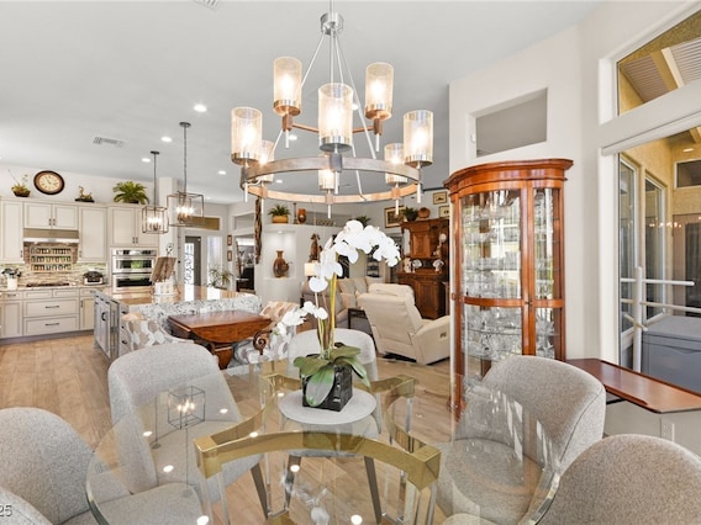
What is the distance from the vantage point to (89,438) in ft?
9.13

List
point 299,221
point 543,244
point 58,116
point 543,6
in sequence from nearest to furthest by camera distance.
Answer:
1. point 543,6
2. point 543,244
3. point 58,116
4. point 299,221

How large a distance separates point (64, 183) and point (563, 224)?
7.76 m

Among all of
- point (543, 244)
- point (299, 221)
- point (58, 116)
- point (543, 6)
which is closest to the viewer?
point (543, 6)

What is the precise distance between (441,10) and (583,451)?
8.45 ft

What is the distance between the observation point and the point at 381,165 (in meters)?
1.85

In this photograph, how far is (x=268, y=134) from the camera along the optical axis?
15.9 ft

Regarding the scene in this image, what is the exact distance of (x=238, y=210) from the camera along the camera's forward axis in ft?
33.1

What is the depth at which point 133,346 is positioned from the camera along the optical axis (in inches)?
131

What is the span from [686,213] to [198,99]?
398cm

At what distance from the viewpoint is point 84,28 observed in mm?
2567

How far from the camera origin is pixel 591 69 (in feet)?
9.07

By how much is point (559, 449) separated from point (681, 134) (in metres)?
2.04

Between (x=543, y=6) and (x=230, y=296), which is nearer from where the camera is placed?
(x=543, y=6)

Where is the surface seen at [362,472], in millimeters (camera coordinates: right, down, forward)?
(53, 1012, 1823)

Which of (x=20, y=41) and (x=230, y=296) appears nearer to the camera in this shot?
(x=20, y=41)

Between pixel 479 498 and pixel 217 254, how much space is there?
1048cm

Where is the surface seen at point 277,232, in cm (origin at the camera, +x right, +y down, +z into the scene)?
(-183, -75, 930)

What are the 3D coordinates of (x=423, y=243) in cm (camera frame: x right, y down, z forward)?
(151, -40, 791)

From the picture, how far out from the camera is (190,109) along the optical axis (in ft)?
13.0

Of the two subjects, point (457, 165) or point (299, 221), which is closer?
point (457, 165)

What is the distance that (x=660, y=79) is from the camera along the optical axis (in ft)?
7.69

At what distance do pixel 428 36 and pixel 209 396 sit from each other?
2799mm
